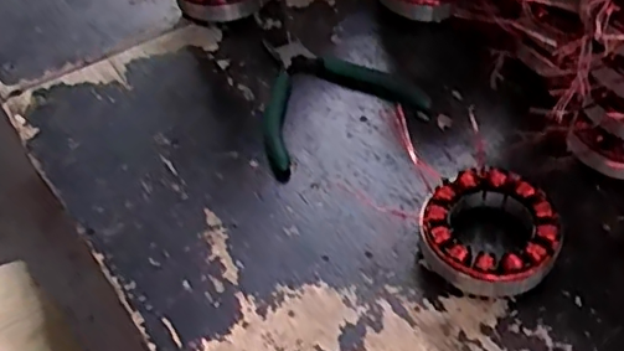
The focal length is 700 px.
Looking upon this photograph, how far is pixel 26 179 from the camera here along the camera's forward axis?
1.385 metres

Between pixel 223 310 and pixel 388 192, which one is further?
pixel 388 192

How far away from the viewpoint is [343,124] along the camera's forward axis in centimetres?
53.6

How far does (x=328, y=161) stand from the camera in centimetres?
51.0

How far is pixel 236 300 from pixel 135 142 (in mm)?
160

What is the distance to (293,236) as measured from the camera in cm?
46.9

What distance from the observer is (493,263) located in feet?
1.352

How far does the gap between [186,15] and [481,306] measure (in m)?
0.367

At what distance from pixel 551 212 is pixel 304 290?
164mm

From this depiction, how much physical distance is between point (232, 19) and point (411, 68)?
0.163 m

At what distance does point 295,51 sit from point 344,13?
0.263ft

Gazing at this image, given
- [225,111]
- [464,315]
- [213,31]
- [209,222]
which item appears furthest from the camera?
[213,31]

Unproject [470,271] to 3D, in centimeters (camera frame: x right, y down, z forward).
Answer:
(9.6, 5.7, 41.2)

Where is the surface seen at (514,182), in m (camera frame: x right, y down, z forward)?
(0.134, 0.005, 0.452)

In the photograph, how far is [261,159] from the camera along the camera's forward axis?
515 mm

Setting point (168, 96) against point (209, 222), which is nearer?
point (209, 222)

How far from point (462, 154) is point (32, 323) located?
1.104ft

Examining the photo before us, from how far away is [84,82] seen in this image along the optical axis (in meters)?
0.595

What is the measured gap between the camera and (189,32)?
0.625 meters

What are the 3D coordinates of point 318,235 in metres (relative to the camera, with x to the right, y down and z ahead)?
(0.005, 0.040, 0.470)

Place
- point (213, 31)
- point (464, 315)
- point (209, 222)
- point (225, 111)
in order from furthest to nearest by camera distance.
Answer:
point (213, 31), point (225, 111), point (209, 222), point (464, 315)

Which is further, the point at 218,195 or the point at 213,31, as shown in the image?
the point at 213,31

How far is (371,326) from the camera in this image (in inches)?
16.45
